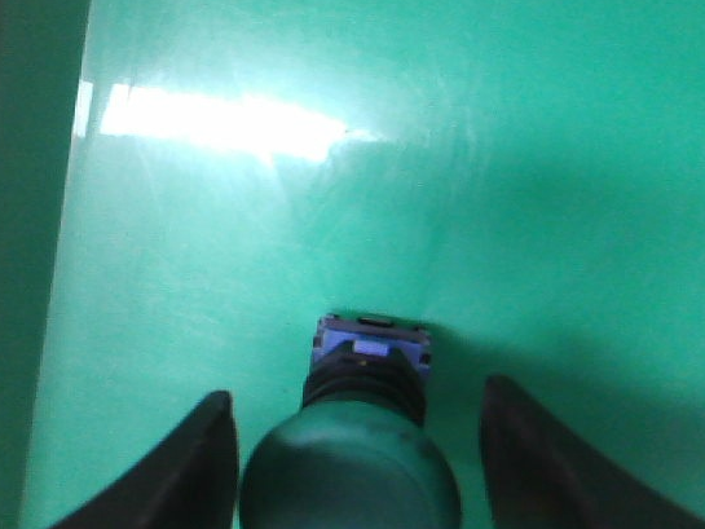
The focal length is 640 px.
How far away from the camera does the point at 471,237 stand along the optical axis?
180 millimetres

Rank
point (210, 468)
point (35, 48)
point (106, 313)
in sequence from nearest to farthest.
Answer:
point (210, 468)
point (35, 48)
point (106, 313)

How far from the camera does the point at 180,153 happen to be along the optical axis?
0.598ft

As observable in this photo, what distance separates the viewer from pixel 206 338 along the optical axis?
0.620 ft

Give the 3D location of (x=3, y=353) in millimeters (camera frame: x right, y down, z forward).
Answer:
(-99, 25, 182)

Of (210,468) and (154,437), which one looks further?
(154,437)

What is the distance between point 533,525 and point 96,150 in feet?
0.50

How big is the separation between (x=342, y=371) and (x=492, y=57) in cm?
9.6

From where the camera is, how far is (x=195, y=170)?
18.3 cm

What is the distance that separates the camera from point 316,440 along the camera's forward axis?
0.11m

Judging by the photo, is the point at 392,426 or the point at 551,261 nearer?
the point at 392,426

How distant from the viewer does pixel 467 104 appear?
0.18m

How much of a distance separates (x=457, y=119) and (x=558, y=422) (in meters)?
0.10

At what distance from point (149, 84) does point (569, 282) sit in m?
0.13

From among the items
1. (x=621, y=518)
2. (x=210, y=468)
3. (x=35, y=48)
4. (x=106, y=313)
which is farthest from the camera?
(x=106, y=313)

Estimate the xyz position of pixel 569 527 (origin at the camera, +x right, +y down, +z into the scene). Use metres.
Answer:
(0.026, 0.031, 0.077)

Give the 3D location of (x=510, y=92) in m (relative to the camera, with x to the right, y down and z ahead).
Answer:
(0.043, -0.047, 0.176)

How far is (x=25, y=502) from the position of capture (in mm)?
199

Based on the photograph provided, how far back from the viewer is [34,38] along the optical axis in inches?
6.61

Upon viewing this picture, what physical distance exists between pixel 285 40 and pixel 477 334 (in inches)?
3.91

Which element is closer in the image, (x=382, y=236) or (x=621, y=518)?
(x=621, y=518)

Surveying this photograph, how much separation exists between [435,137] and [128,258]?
0.313ft

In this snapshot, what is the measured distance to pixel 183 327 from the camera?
189 mm
